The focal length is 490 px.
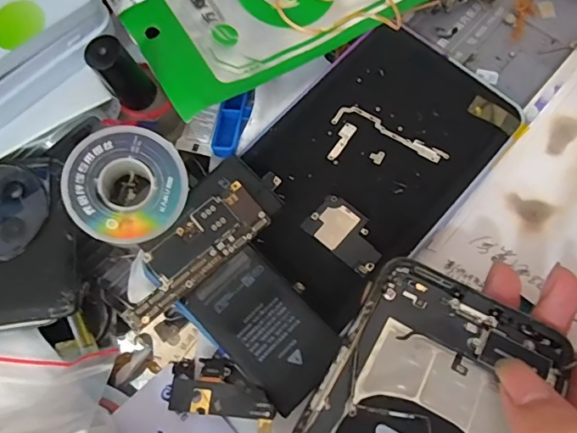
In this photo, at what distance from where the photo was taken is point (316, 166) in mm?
251

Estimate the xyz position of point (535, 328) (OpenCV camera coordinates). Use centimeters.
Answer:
(9.5, 4.3, 18.6)

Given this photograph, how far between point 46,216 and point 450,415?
185 millimetres

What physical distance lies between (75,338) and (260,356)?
85 mm

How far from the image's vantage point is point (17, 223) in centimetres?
21.3

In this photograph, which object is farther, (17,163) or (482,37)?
(482,37)

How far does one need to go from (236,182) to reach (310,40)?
8.9 centimetres

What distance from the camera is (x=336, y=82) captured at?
264 millimetres

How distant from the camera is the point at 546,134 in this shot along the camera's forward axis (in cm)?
25.7

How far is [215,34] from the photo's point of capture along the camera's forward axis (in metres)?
0.251

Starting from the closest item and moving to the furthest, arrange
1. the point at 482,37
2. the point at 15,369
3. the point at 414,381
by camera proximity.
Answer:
the point at 414,381, the point at 15,369, the point at 482,37

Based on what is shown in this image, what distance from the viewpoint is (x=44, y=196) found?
0.718 ft

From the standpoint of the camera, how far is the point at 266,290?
0.719 ft

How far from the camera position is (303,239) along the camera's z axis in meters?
0.237

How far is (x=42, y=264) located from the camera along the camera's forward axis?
20.9cm

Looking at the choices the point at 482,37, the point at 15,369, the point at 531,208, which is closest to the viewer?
the point at 15,369

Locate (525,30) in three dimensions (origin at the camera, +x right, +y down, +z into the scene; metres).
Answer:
(0.142, -0.111, 0.288)

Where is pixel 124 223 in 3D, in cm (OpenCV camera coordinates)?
(-7.4, 0.3, 22.1)

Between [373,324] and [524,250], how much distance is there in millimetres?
97

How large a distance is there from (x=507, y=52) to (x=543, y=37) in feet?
0.079

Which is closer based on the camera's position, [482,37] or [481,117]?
[481,117]

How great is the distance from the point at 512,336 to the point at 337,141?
126 millimetres

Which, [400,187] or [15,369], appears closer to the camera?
[15,369]
